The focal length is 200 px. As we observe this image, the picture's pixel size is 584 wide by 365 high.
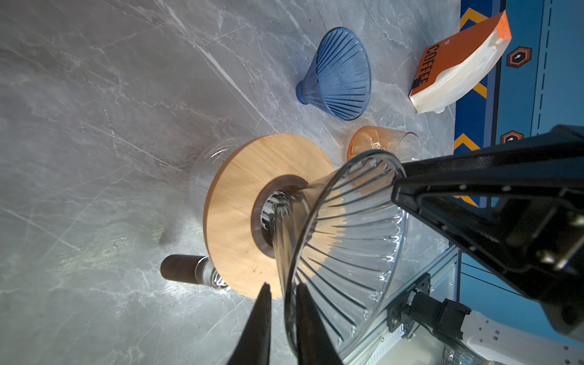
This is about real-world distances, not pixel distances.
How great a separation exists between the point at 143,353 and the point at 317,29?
447mm

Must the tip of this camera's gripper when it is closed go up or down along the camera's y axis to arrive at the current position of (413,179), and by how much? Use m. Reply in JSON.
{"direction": "up", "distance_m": 0.050}

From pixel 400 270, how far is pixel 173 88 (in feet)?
1.929

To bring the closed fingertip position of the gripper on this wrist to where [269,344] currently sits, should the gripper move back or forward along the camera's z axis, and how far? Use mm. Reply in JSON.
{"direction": "back", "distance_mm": 26}

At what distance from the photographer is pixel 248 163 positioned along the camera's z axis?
5.42 inches

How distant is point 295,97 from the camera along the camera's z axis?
297 millimetres

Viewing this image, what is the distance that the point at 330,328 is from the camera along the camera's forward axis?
131 millimetres

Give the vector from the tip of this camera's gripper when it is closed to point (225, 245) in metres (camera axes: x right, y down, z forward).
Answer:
(-0.038, -0.010, 0.040)

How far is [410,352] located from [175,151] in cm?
77.8

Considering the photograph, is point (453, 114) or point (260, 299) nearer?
point (260, 299)

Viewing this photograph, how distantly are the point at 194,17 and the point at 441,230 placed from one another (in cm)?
28.5

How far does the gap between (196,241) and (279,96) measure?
8.04 inches

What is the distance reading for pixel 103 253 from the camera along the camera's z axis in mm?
197

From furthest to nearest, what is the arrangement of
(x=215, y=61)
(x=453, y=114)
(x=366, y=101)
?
(x=453, y=114), (x=366, y=101), (x=215, y=61)

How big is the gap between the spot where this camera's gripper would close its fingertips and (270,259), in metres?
0.061

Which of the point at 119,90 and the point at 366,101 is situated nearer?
the point at 119,90

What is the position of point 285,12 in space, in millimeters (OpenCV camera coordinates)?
(1, -209, 275)

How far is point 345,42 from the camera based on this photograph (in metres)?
0.246

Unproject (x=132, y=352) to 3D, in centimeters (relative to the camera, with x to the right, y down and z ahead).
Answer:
(-16.2, 17.4, 21.8)

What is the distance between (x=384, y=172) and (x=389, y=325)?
0.538 metres

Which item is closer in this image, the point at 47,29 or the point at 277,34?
the point at 47,29

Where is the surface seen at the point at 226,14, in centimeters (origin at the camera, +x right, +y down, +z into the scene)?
(-6.7, -17.7, 23.5)

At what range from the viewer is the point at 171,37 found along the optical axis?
0.210 m

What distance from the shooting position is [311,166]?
167 millimetres

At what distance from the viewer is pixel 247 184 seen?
139 mm

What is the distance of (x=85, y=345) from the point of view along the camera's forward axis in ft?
0.646

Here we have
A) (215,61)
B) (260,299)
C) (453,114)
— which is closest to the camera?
(260,299)
